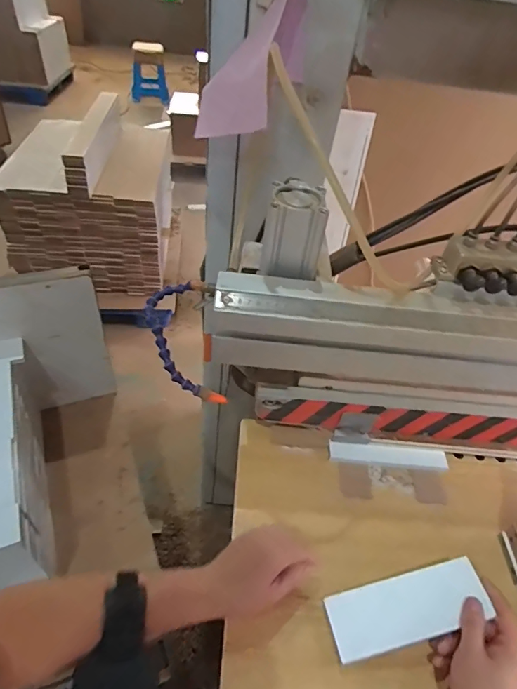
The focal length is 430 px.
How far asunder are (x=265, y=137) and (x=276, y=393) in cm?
36.4

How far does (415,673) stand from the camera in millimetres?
441

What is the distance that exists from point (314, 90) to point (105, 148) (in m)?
1.35

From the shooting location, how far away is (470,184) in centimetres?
59.0

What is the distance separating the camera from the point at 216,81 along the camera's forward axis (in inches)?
22.15

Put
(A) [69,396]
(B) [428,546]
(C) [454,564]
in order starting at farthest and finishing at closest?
(A) [69,396] → (B) [428,546] → (C) [454,564]

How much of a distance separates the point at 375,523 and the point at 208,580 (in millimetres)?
235

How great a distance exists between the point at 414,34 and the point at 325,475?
58.7 centimetres

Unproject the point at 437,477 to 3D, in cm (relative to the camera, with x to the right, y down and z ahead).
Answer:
(25.2, 18.7, 60.9)

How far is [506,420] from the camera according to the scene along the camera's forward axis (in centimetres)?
59.2

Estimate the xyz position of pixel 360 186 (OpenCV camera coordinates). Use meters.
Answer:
(0.398, -0.617, 1.690)

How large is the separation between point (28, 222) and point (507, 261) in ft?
5.84

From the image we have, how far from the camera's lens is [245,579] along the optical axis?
0.44 meters

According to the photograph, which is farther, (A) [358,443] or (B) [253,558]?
(A) [358,443]

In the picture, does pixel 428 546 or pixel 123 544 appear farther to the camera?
pixel 123 544

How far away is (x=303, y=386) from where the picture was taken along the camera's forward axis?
1.898 feet

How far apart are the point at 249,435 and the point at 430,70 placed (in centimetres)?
56.2

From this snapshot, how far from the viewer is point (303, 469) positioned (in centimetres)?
59.4

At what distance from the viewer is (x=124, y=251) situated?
1.90 meters

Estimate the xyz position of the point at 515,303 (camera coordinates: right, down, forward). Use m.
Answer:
(0.296, -0.047, 0.500)

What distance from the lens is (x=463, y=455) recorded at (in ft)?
2.08

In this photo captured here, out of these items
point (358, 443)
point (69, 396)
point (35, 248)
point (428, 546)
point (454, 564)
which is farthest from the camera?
point (35, 248)
